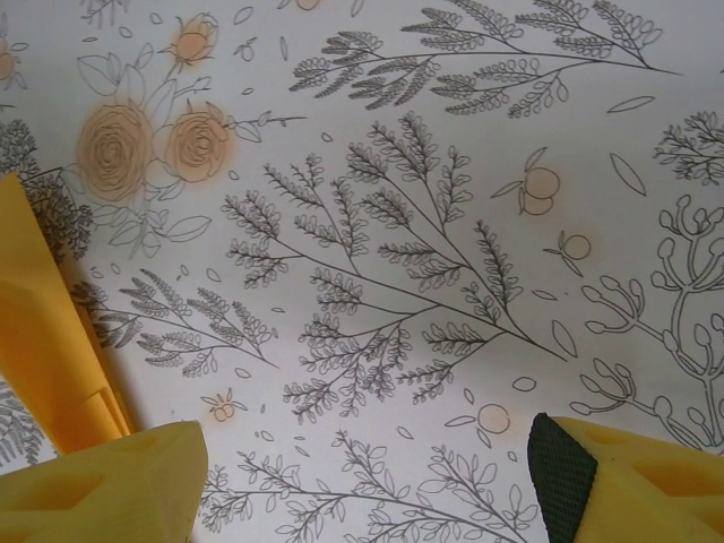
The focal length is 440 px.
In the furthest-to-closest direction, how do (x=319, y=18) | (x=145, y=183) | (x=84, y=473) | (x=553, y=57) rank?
(x=145, y=183)
(x=319, y=18)
(x=553, y=57)
(x=84, y=473)

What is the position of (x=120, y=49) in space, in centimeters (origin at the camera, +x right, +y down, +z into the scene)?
(-9.8, -8.9, 17.4)

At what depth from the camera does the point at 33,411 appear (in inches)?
6.74

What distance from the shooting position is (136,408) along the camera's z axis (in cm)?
17.4

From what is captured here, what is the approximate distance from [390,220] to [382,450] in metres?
0.074

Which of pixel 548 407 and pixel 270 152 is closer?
pixel 548 407

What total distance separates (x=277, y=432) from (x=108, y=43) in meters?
0.167

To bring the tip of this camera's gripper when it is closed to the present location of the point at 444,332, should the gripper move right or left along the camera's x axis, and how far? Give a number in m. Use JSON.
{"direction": "right", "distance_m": 0.023}

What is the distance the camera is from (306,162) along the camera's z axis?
14.8 centimetres

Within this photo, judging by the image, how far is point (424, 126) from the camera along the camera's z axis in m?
0.135

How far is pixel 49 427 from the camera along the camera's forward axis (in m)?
0.171

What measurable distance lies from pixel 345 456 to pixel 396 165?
0.314ft

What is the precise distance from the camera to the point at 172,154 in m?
0.167

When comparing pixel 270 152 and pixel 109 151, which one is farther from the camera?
pixel 109 151

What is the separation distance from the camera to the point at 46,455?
192 mm

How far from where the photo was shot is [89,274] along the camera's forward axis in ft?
0.595

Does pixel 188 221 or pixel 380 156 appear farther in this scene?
pixel 188 221

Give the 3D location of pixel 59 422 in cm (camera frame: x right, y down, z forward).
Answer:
(-12.0, 5.9, 17.1)

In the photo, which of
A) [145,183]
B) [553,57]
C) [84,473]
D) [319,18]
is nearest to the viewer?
[84,473]

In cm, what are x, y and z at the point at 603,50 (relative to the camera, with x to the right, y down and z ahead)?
(6.5, -6.0, 11.9)

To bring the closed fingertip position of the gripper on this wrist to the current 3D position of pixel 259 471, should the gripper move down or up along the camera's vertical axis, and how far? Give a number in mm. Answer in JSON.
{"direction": "down", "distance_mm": 36}

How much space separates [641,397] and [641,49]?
9.3cm

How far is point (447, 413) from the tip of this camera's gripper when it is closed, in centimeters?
4.8

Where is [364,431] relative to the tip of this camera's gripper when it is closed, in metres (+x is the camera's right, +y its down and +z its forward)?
(-0.001, 0.016, 0.050)

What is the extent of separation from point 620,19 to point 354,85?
7.7 centimetres

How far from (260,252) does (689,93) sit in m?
0.133

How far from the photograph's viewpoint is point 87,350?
0.172 meters
